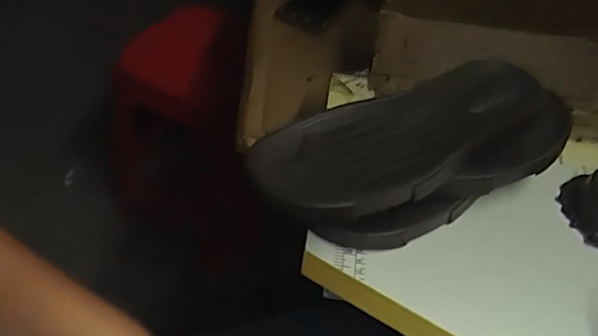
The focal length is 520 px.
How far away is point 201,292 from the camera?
149.3cm

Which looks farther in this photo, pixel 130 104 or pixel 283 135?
pixel 130 104

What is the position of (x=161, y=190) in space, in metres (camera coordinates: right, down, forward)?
(-0.365, 0.059, 1.385)

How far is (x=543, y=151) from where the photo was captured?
462 mm

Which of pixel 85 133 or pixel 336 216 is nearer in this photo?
pixel 336 216

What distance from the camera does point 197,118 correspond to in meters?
1.059

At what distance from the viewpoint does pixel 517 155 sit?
0.462 meters

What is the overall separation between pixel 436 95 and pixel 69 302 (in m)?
0.339

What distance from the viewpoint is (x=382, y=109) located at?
1.479 ft

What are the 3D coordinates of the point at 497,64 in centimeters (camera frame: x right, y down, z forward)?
(19.5, -10.2, 51.0)

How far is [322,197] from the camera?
380 millimetres

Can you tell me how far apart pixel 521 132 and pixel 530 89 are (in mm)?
53

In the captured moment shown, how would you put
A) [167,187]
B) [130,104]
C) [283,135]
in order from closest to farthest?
[283,135] → [130,104] → [167,187]

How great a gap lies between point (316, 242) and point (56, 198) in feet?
4.019

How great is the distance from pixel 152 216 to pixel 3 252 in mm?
1066

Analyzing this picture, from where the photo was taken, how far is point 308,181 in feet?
1.276

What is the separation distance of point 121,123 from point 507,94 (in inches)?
40.62

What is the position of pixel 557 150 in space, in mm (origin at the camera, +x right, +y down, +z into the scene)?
(230, -16, 463)

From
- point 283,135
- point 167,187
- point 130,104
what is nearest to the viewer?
point 283,135

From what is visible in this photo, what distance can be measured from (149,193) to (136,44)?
41.5 centimetres

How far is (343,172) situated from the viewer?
15.69 inches

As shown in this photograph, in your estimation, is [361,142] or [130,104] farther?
[130,104]

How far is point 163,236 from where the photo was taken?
57.06 inches
